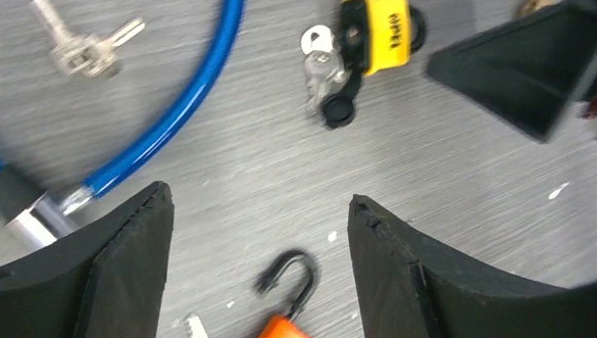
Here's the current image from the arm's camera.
### I'd like to know how much farther point (143, 106) is than point (91, 287) from where the camera is.
[1] 0.160 m
[2] 0.097 m
1

### distance point (221, 245) and point (105, 52)
[1] 0.031 m
[2] 0.063 m
[3] 0.015 m
[4] 0.129 m
4

### Looking at this photo, is point (221, 245) or point (12, 242) farther from where the picture was taken?
[1] point (12, 242)
[2] point (221, 245)
2

### I'd like to know which is nearer the camera: point (326, 121) or point (131, 139).
[1] point (326, 121)
[2] point (131, 139)
2

### i need the depth for point (105, 52)
[1] 0.223 m
[2] 0.363 m
[3] 0.137 m
[4] 0.593 m
1

